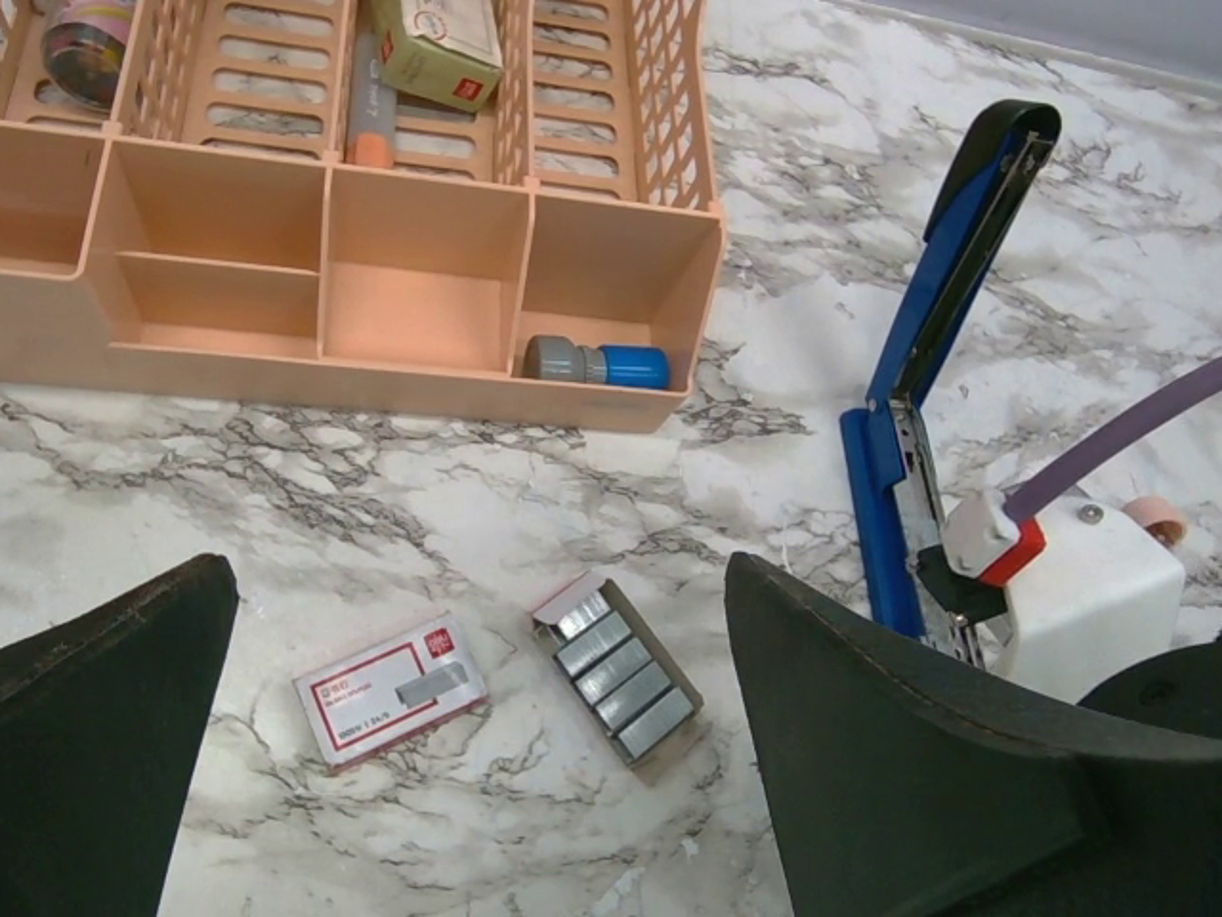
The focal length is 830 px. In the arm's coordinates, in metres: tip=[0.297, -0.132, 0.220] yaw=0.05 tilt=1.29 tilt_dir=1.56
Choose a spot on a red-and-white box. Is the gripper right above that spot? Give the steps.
Red-and-white box: at (400, 686)
Where the gripper would land: (392, 710)
Offset right in the image ≈ 0.002 m
Offset up in the image ≈ 0.009 m
Image right, in the arm's axes = (cos(yaw), sin(yaw)) = (cos(0.05), sin(0.05)) = (0.999, 0.050)
Image up, in the arm's axes = (-sin(yaw), cos(yaw)) = (-0.050, 0.999)
Move = offset right * image right + offset up * image up = 0.002 * (0.999, 0.050) + 0.009 * (-0.050, 0.999) = (0.002, 0.009) m
Goal = tip + move = (0.297, -0.132) + (0.002, 0.009) = (0.299, -0.123) m
Length of the move = sqrt(0.002^2 + 0.009^2) = 0.009 m
Lined up (within 0.02 m)? 0.009 < 0.02, so yes
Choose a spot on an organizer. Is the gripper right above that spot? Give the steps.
Organizer: at (147, 258)
Where the gripper would land: (392, 710)
Offset right in the image ≈ -0.107 m
Offset up in the image ≈ 0.161 m
Image right, in the arm's axes = (cos(yaw), sin(yaw)) = (cos(0.05), sin(0.05)) = (0.999, 0.050)
Image up, in the arm's axes = (-sin(yaw), cos(yaw)) = (-0.050, 0.999)
Move = offset right * image right + offset up * image up = -0.107 * (0.999, 0.050) + 0.161 * (-0.050, 0.999) = (-0.115, 0.155) m
Goal = tip + move = (0.297, -0.132) + (-0.115, 0.155) = (0.182, 0.023) m
Length of the move = sqrt((-0.115)^2 + 0.155^2) = 0.193 m
Lined up (within 0.02 m)? 0.193 >= 0.02, so no
